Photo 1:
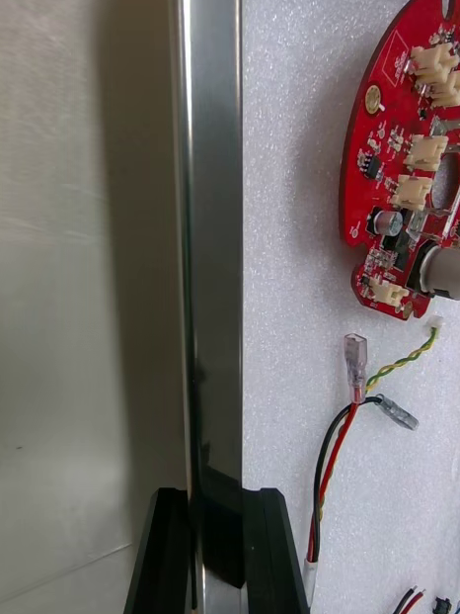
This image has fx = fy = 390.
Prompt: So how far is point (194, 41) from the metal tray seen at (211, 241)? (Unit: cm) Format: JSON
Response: {"value_cm": 3.5}

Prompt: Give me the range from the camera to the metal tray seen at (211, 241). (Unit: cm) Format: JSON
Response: {"value_cm": 7.7}

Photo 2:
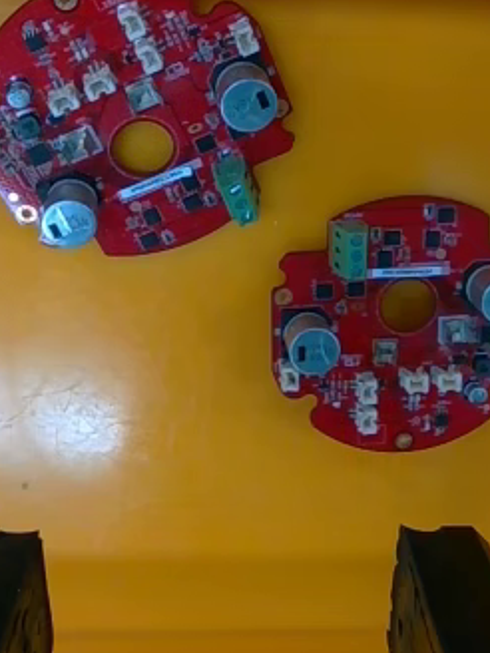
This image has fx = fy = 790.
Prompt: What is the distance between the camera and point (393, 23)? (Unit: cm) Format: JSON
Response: {"value_cm": 22.3}

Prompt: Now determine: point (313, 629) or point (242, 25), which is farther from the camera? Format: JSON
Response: {"value": "point (313, 629)"}

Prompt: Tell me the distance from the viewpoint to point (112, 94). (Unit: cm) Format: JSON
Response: {"value_cm": 21.7}

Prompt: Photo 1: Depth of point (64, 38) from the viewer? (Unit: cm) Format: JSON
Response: {"value_cm": 8.1}

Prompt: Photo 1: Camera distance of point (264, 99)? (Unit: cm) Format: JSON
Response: {"value_cm": 11.3}

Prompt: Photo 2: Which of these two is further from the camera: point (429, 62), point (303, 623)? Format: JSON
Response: {"value": "point (303, 623)"}

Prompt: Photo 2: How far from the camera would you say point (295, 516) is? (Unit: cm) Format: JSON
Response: {"value_cm": 31.9}

